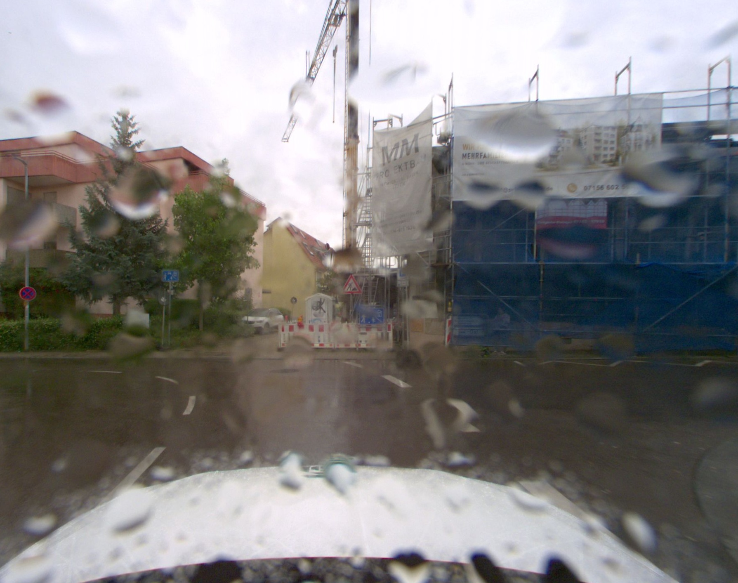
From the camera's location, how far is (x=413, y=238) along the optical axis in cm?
1459

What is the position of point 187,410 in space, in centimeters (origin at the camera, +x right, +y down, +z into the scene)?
(-295, 190, 603)

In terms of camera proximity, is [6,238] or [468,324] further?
[6,238]

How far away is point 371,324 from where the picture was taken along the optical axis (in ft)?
49.1

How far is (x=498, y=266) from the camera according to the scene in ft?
45.2

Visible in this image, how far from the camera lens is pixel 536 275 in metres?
12.9

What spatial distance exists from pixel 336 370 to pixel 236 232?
35.5 ft

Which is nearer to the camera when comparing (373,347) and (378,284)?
(373,347)

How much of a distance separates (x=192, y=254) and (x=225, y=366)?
9070 mm

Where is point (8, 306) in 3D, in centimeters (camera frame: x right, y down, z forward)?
(-2174, 84, 2129)

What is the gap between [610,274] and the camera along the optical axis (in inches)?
576

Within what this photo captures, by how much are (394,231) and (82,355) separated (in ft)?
44.5

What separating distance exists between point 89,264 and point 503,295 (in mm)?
18329

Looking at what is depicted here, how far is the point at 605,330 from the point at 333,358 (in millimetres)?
8120

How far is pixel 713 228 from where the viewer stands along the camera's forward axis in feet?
44.2

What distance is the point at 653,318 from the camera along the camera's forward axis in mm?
12759

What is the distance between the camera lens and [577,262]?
42.3 feet

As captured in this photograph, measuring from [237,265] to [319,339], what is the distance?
569 centimetres

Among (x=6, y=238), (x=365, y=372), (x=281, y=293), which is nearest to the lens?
(x=365, y=372)

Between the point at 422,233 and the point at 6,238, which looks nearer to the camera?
the point at 422,233

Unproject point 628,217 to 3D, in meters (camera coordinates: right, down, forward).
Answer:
(7.70, -2.17, 13.52)

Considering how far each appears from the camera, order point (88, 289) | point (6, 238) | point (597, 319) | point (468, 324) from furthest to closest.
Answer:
point (6, 238)
point (88, 289)
point (468, 324)
point (597, 319)

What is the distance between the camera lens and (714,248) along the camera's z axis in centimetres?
1315
